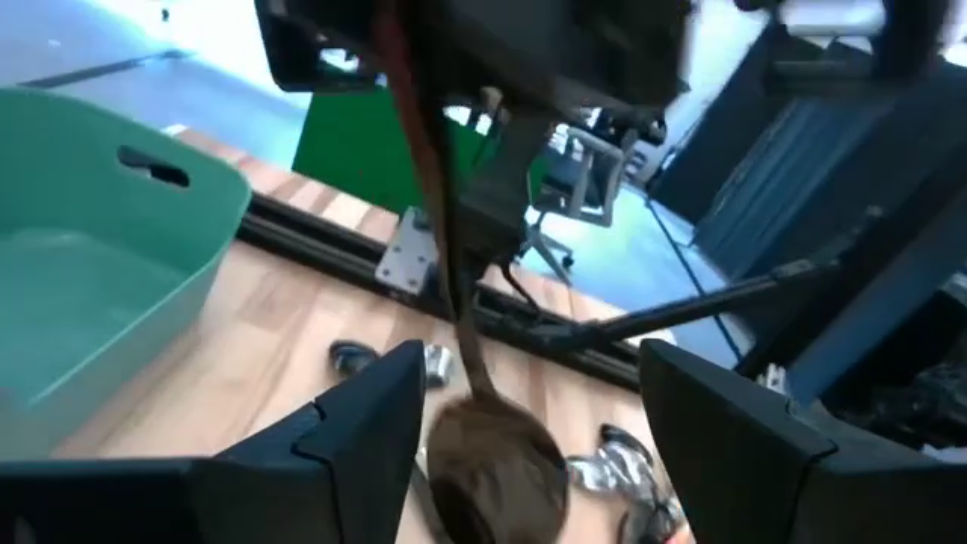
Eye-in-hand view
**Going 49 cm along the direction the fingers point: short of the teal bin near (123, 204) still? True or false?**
False

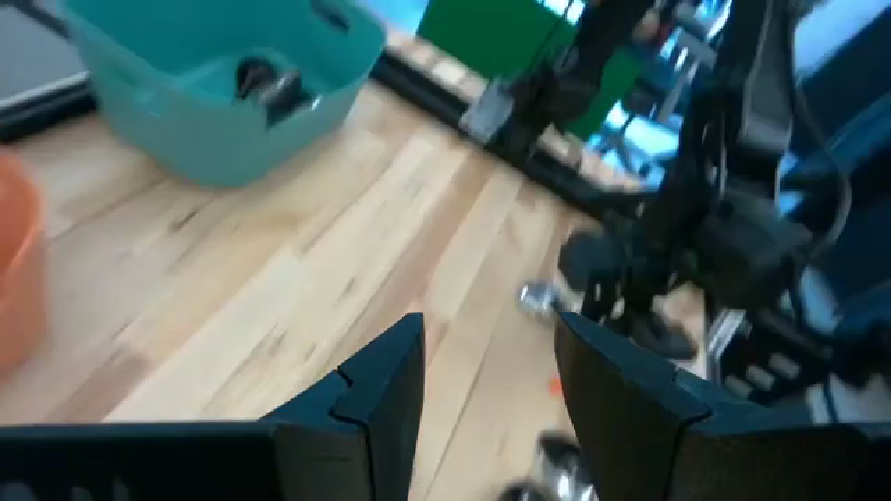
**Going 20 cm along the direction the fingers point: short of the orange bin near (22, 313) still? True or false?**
False

